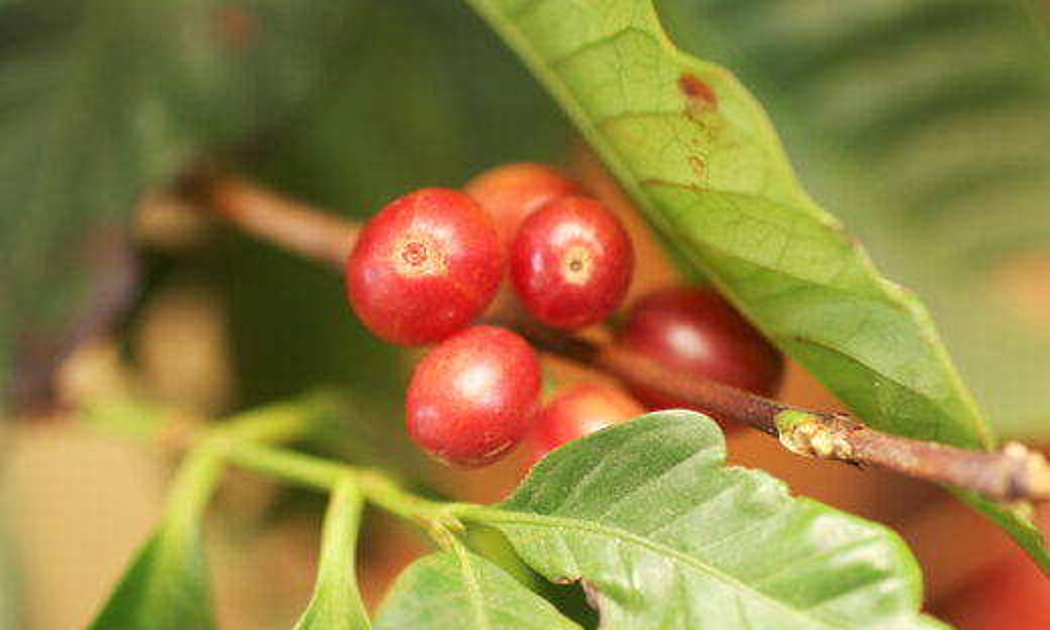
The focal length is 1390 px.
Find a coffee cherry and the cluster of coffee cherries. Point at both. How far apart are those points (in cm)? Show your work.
Coffee cherry: at (699, 342), depth ~ 13.1 cm
Cluster of coffee cherries: at (552, 285), depth ~ 12.6 cm
Difference in the image plane ~ 1.5 cm
Depth difference = 13.1 - 12.6 = 0.5 cm
Distance = sqrt(difference in the image plane**2 + depth difference**2) = sqrt(1.5**2 + 0.5**2) = 1.6 cm
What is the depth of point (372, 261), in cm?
12.2
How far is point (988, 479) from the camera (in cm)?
10.1
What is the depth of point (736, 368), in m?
0.13
